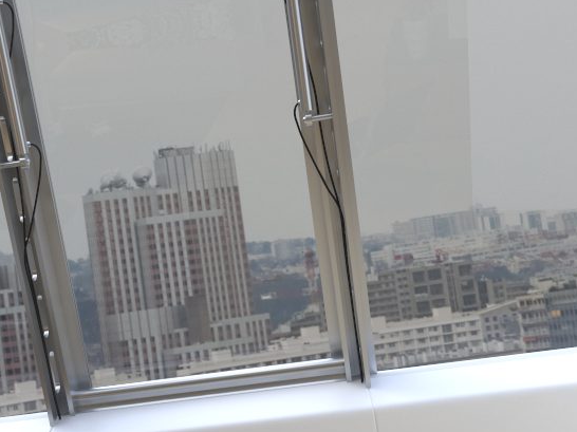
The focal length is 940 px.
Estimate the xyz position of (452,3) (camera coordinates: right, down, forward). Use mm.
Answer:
(742, -964, 4409)

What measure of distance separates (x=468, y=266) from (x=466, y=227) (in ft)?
0.65

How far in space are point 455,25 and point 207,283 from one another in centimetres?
169

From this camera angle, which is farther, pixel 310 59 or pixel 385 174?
pixel 385 174

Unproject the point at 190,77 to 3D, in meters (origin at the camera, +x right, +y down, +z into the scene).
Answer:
(-0.46, -0.65, 4.45)

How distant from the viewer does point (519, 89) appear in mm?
4495

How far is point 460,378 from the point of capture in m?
4.42

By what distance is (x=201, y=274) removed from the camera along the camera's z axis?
465 centimetres

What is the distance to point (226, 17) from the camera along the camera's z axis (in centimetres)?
440

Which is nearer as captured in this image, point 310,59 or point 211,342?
point 310,59

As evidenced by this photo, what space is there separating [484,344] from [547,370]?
1.37 ft

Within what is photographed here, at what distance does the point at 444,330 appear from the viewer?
4.73 meters

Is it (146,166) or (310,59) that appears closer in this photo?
(310,59)

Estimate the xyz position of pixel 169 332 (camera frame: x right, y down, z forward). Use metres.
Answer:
(-0.60, 0.59, 4.71)

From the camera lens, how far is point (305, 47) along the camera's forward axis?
13.6 feet

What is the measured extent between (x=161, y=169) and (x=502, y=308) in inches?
71.3

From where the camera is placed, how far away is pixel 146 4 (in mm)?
4377

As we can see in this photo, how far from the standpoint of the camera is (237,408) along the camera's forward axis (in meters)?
4.40

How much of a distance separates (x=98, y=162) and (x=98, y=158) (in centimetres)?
2

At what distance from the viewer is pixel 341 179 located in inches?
167

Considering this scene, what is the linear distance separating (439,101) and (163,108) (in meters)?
1.30
